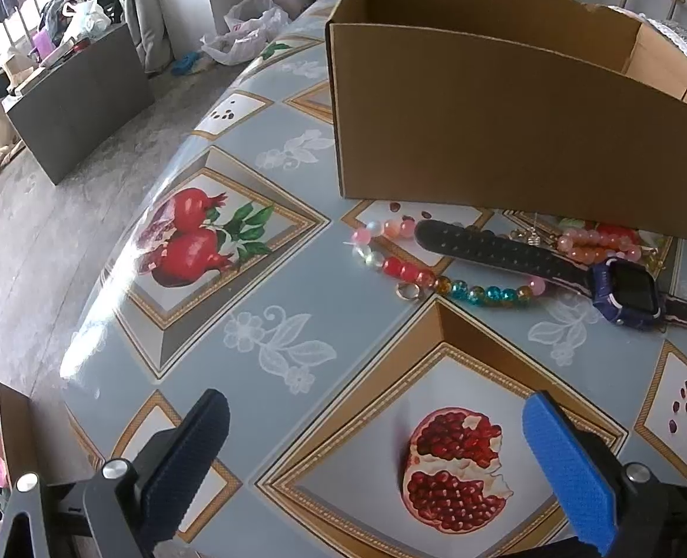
Query: what depth is the surface at (x=126, y=82) at
Result: about 39.1 in
Query: Can you tell how far the surface at (x=143, y=168) is from the camera?
Result: about 37.7 in
Query: How far is the surface at (x=559, y=377) beyond the surface at (x=569, y=490) as seen from the camera?
Result: about 3.2 in
